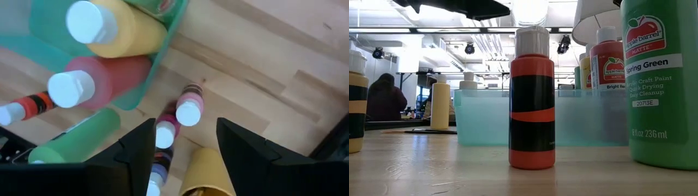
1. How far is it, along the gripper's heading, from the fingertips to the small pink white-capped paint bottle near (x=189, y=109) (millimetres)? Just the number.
77
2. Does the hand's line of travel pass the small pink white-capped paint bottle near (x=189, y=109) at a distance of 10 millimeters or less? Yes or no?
No
